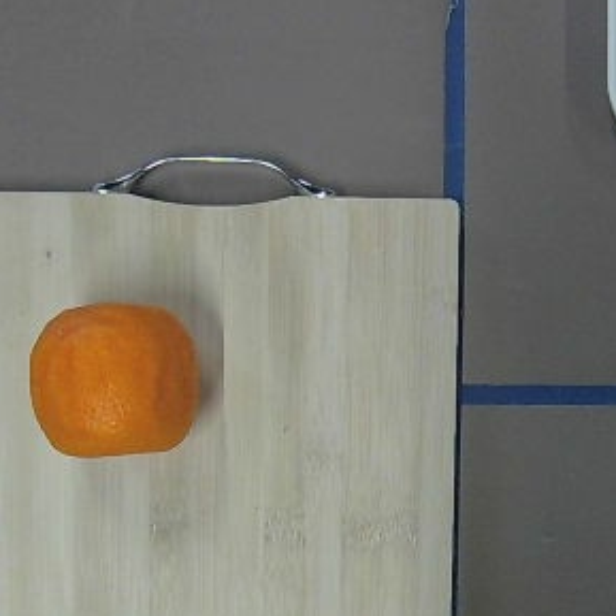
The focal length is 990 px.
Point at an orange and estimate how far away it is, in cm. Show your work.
Position in the image: (111, 367)
Opposite edges: (29, 386), (197, 371)
Size in pixels = sqrt((197 - 29)^2 + (386 - 371)^2) = 169 px
Physical size: about 7.1 cm
Depth = focal length * physical size / size in pixels = 990 * 7.1 / 169 = 41.6 cm
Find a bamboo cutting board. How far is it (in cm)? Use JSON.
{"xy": [235, 591], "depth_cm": 49.6}
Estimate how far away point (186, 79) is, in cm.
48.2
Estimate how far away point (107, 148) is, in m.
0.485
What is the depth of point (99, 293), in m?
0.484
